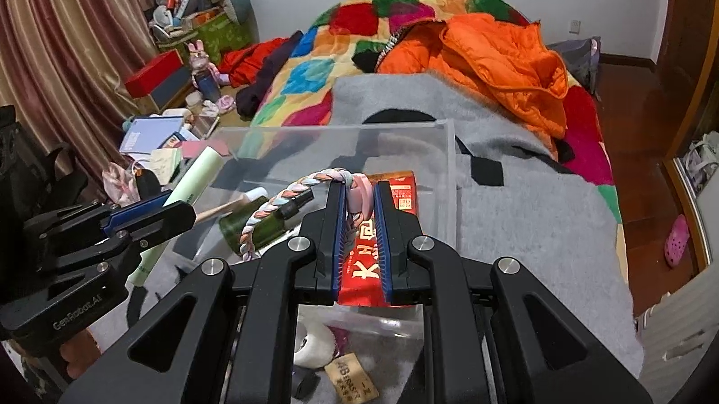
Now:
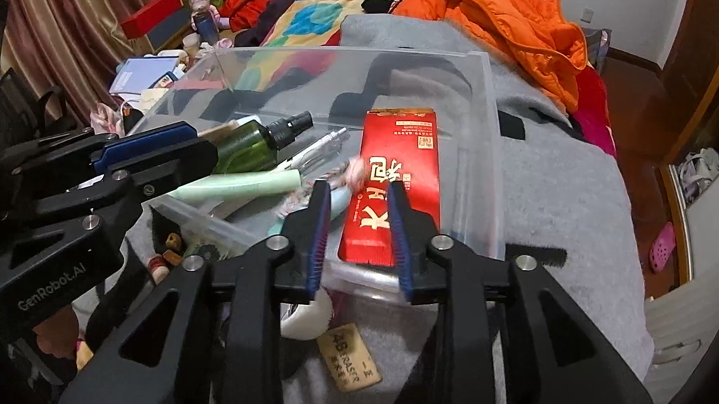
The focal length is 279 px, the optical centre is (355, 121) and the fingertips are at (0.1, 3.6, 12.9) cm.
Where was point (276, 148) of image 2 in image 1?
[283, 219]
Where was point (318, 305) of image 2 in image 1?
[323, 340]
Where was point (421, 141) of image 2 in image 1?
[401, 203]
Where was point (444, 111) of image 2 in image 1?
[426, 167]
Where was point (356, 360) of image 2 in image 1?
[357, 381]
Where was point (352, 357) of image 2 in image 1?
[353, 379]
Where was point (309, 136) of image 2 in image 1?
[311, 205]
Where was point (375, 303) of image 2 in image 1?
[371, 337]
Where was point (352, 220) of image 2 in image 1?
[345, 272]
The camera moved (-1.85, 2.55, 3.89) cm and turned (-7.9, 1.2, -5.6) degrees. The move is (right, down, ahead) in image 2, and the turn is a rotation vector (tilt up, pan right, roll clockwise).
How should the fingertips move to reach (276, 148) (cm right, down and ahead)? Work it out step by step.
In image 1: (283, 219)
Lens distortion: too large to triangulate
Depth by eye: about 21.2 cm
Right of the camera: about -6.2 cm
Down from the camera: about 2.2 cm
Offset = (right, down, depth) - fingertips = (-6.2, 2.2, 21.2) - (0.1, 3.6, 12.9) = (-6.3, -1.4, 8.3) cm
Between the fingers? no
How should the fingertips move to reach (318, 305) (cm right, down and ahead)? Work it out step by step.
In image 1: (323, 340)
Lens distortion: too large to triangulate
Depth by eye: about 12.0 cm
Right of the camera: about -1.9 cm
Down from the camera: about 9.5 cm
Offset = (right, down, depth) - fingertips = (-1.9, 9.5, 12.0) - (0.1, 3.6, 12.9) = (-2.0, 5.9, -0.9) cm
Between the fingers? no
